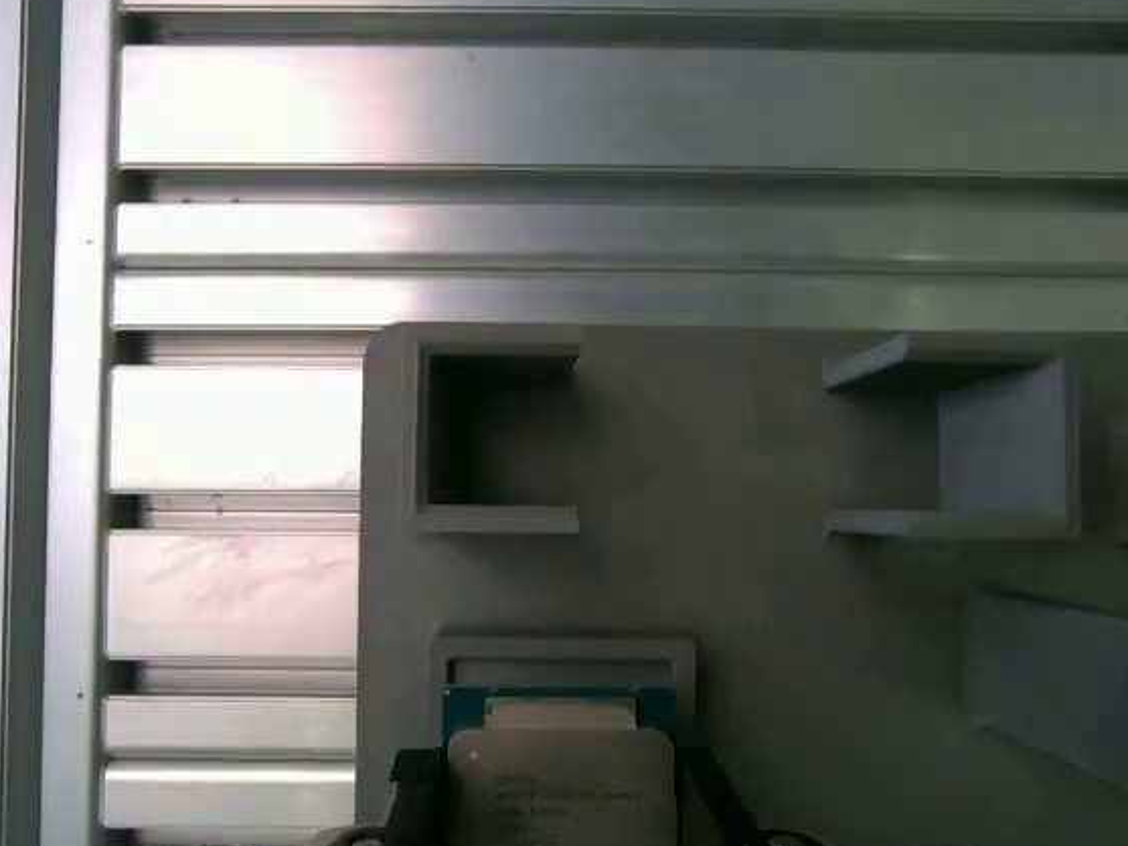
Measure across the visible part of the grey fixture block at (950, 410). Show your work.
Physical size ≈ 3.8 cm
Edge pixels: (950, 339), (950, 539)
Size in the image = 539 − 339 = 200 px
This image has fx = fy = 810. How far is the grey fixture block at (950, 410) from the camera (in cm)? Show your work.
Depth = focal length × physical size / size in the image = 810 × 3.8 / 200 = 15.4 cm
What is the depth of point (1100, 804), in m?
0.185
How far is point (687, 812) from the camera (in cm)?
14.2
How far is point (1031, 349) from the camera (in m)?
0.149
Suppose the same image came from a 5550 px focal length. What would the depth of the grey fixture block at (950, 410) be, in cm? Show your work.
Depth = focal length × physical size / size in the image = 5550 × 3.8 / 200 = 105.5 cm
